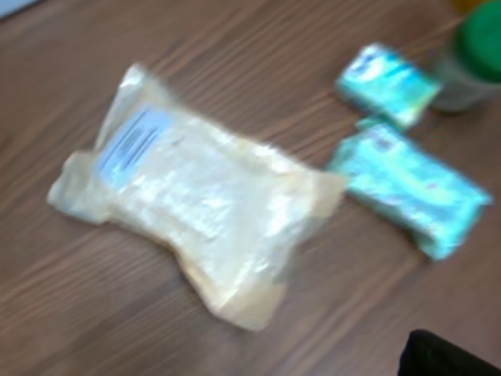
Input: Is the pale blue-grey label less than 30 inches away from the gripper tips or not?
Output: Yes.
